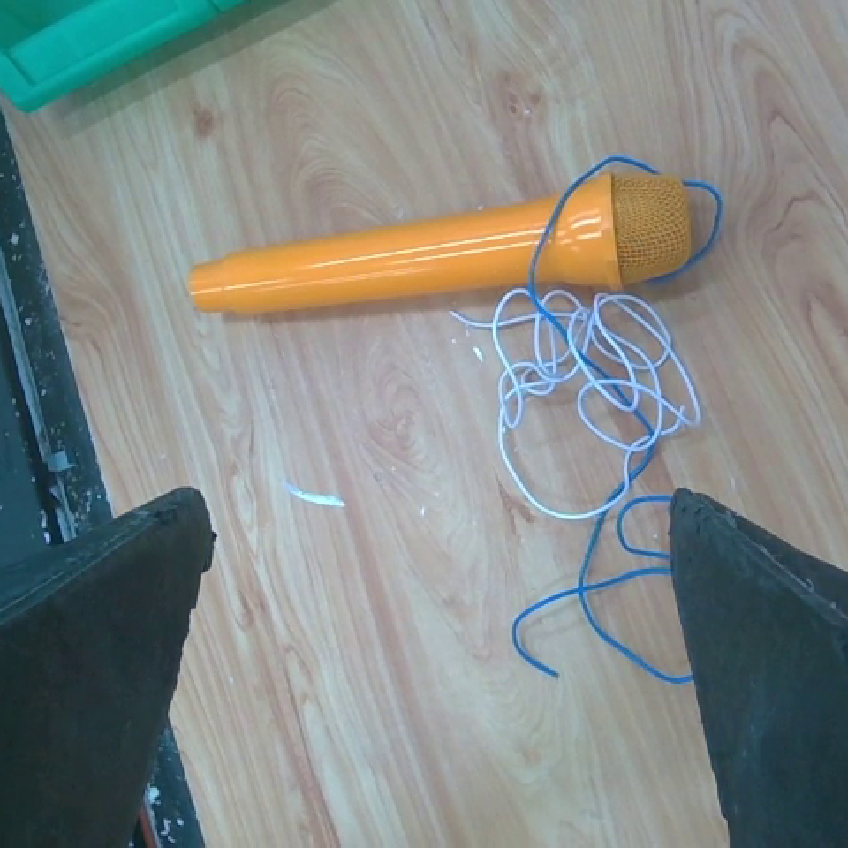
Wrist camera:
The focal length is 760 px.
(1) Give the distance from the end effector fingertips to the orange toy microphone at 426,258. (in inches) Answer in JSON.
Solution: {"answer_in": 8.1}
